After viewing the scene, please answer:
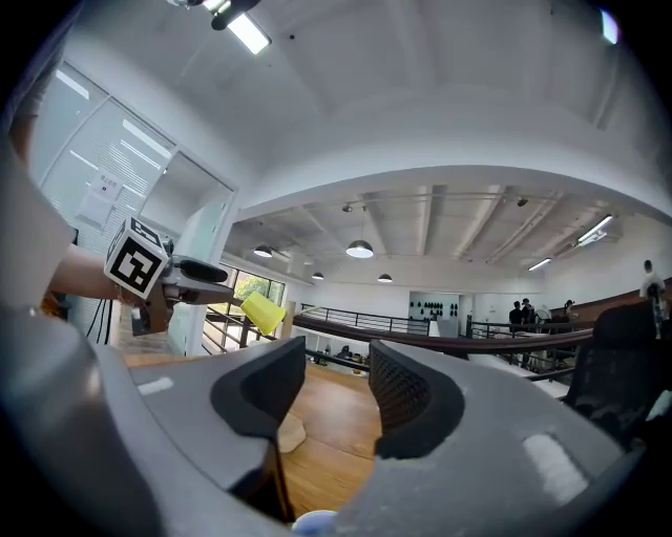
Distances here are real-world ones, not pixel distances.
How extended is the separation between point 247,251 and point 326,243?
2947 millimetres

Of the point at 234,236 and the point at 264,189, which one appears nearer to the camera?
the point at 264,189

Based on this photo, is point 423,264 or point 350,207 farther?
point 423,264

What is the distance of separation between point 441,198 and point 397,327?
520.9cm

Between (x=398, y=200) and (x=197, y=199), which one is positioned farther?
(x=398, y=200)

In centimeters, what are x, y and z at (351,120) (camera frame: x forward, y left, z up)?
(162.9, -19.9, 184.9)

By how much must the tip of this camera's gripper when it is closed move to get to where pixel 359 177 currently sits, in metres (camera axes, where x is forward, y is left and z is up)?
(1.136, -0.209, 0.777)

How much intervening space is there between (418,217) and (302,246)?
14.824 feet

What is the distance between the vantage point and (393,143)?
1218mm

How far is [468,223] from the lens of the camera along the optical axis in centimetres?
368.0

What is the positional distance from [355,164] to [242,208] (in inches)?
63.95

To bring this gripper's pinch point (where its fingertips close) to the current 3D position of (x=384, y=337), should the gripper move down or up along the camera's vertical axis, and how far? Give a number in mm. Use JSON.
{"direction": "down", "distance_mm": 376}

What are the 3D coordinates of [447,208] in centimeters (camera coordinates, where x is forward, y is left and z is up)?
(340.9, -284.2, 138.8)

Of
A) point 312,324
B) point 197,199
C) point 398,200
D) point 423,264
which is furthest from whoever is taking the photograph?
point 423,264

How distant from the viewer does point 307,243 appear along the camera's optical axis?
253.53 inches

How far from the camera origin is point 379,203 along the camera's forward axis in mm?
3799

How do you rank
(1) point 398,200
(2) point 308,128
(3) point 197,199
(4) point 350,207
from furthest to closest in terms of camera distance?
(1) point 398,200
(4) point 350,207
(2) point 308,128
(3) point 197,199

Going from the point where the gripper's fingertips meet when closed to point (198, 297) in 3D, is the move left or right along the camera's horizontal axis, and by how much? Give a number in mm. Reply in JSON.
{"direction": "left", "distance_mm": 182}

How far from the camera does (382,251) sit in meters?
6.37

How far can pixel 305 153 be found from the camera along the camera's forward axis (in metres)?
1.81

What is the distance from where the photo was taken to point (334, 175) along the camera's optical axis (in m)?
1.38

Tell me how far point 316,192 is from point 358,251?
1617 millimetres

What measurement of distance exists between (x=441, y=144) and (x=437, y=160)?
242mm

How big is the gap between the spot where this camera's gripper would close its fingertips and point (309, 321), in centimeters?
105.5

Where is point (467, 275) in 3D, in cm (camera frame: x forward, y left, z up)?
(543.9, -547.3, -52.3)

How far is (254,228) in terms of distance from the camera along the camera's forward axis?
16.707ft

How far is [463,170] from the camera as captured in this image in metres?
0.90
